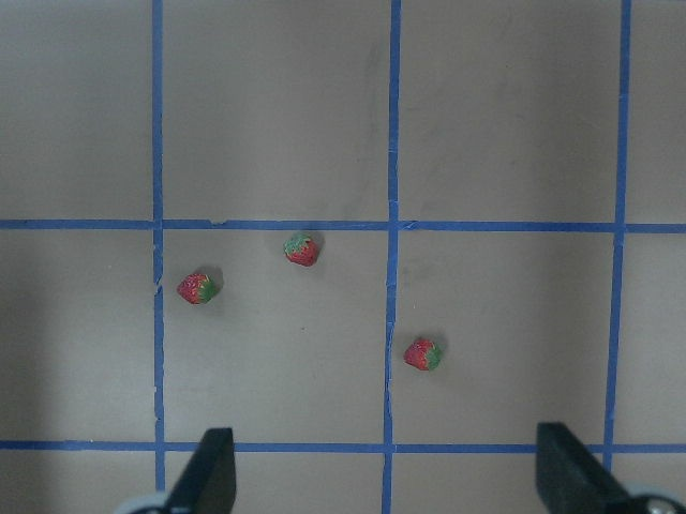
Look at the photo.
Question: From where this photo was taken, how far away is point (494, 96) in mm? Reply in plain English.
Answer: Roughly 504 mm.

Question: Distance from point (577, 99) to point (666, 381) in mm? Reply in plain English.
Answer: Estimated: 311 mm.

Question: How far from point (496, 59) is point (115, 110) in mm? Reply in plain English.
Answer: Around 389 mm.

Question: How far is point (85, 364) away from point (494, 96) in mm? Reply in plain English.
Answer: Roughly 504 mm in a straight line.

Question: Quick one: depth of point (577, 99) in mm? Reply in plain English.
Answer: I'd estimate 504 mm.

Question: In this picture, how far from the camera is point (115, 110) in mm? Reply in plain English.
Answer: Close to 503 mm.

